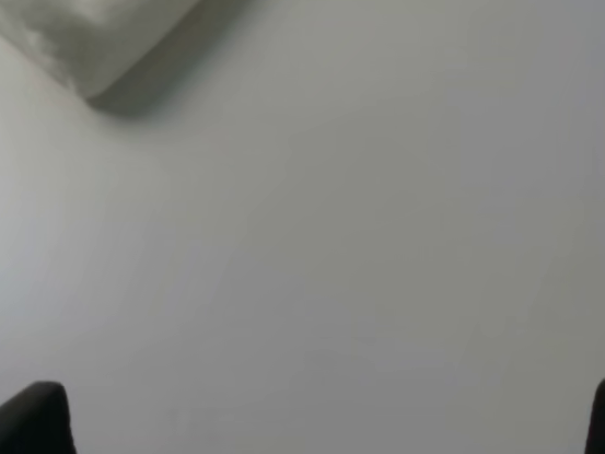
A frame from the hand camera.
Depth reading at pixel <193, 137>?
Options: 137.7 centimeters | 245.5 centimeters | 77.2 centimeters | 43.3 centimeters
43.3 centimeters
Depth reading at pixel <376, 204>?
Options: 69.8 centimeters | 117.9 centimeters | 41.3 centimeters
41.3 centimeters
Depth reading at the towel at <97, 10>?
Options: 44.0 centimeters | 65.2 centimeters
44.0 centimeters
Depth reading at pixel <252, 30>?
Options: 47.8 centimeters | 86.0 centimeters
47.8 centimeters
